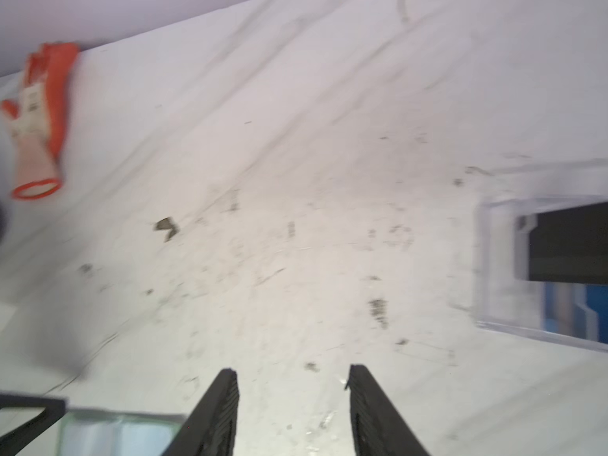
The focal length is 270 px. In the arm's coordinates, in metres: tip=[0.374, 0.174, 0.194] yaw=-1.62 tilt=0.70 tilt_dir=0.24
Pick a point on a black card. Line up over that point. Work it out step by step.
Black card: pixel (595, 241)
Spot straight below the gripper: (331, 323)
Offset right in the image ≈ 0.190 m
Offset up in the image ≈ 0.063 m
Image right, in the arm's axes = (cos(yaw), sin(yaw)) = (cos(-1.62), sin(-1.62)) = (-0.049, -0.999)
Image up, in the arm's axes = (-sin(yaw), cos(yaw)) = (0.999, -0.049)
Move = offset right × image right + offset up × image up = 0.190 × (-0.049, -0.999) + 0.063 × (0.999, -0.049) = (0.054, -0.193) m
Goal = tip + move = (0.374, 0.174) + (0.054, -0.193) = (0.428, -0.019) m
Length of the move = √(0.054² + (-0.193)²) = 0.200 m
Lined up already (within 0.02 m)? 0.200 ≥ 0.02, so no
